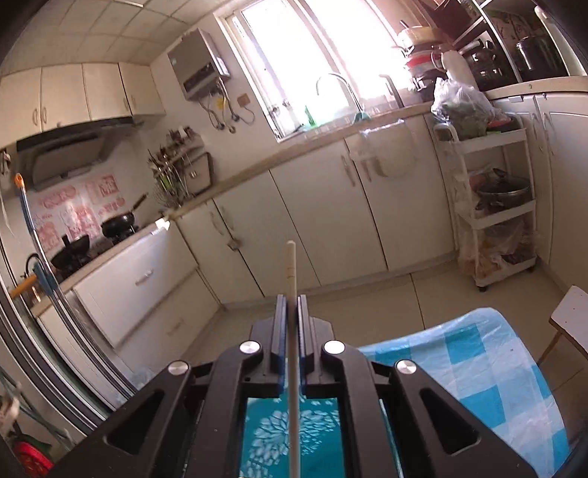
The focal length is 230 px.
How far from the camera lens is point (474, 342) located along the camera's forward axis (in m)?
0.227

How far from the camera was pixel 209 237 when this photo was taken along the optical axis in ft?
4.205

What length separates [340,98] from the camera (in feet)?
4.258

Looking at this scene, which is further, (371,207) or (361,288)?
(361,288)

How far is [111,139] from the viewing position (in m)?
1.097

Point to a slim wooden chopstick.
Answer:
[291, 273]

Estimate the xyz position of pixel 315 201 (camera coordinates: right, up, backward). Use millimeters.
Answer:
(100, 173, -1045)

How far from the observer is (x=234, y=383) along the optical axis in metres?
0.060

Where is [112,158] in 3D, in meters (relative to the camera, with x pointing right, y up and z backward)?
(-1.485, 0.680, -1.362)

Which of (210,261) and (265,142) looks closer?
(210,261)

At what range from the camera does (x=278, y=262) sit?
1.239 m

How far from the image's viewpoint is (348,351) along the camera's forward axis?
7.2 centimetres

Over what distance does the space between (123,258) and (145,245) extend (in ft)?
0.535

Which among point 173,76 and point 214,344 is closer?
point 214,344

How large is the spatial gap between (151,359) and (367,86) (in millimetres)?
2047

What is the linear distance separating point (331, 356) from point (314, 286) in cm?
119.9

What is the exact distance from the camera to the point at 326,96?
1.319 m

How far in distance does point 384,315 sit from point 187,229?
1.184 m
